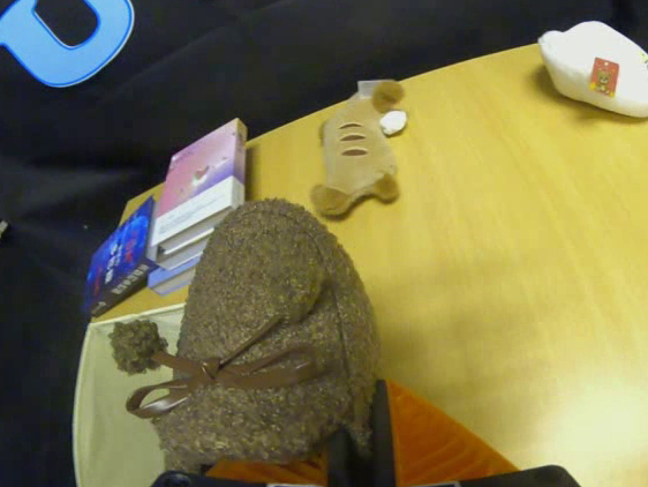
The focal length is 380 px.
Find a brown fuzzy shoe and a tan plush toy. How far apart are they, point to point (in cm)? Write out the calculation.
Brown fuzzy shoe: pixel (273, 336), depth ≈ 11.5 cm
Tan plush toy: pixel (356, 152), depth ≈ 49.1 cm
Gap in the image plane ≈ 16.3 cm
Depth gap = 49.1 - 11.5 = 37.6 cm
Distance = sqrt(gap in the image plane^2 + depth gap^2) = sqrt(16.3^2 + 37.6^2) = 41.0 cm
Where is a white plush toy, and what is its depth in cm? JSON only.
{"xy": [605, 70], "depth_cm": 34.9}
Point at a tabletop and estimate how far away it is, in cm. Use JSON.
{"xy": [607, 301], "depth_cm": 31.4}
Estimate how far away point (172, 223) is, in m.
0.498
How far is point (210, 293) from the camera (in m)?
0.133
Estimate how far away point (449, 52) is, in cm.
69.4
